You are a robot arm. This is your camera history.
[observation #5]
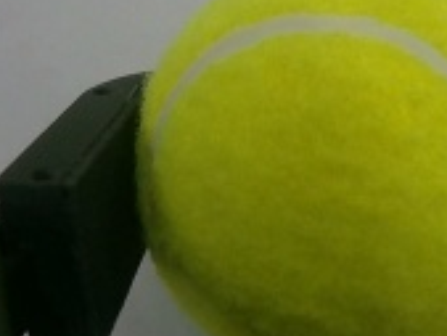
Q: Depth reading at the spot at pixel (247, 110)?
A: 7.0 centimetres
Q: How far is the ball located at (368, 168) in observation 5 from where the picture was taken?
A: 6.5 centimetres
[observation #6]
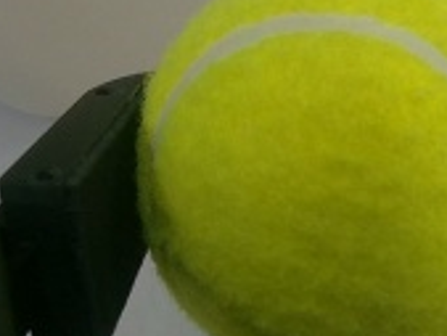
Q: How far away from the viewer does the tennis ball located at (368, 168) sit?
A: 6.6 centimetres
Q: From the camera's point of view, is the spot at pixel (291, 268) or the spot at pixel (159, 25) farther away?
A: The spot at pixel (159, 25)
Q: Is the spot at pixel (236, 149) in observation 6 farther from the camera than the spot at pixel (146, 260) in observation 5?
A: No
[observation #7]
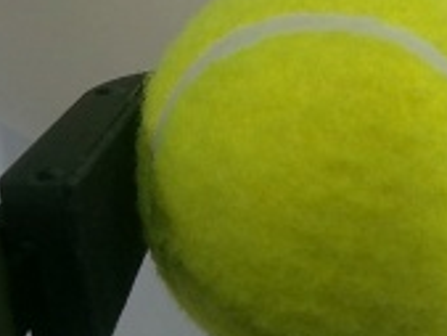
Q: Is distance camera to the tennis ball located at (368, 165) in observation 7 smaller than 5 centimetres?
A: No
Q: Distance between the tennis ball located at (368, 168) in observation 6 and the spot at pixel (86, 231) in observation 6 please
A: 3.5 centimetres
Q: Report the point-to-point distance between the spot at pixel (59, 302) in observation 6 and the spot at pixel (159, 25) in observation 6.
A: 13.5 centimetres
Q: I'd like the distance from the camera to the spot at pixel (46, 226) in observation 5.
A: 7.3 centimetres
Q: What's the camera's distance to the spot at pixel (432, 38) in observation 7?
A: 6.7 centimetres
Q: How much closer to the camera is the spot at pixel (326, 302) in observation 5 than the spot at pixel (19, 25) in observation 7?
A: 6.4 centimetres
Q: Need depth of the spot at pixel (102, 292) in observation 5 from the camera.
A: 7.9 centimetres
